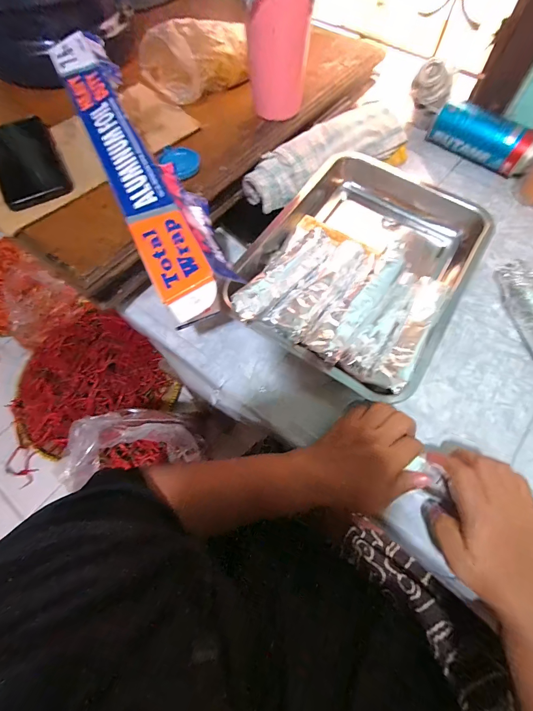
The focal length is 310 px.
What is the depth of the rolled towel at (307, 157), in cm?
49.2
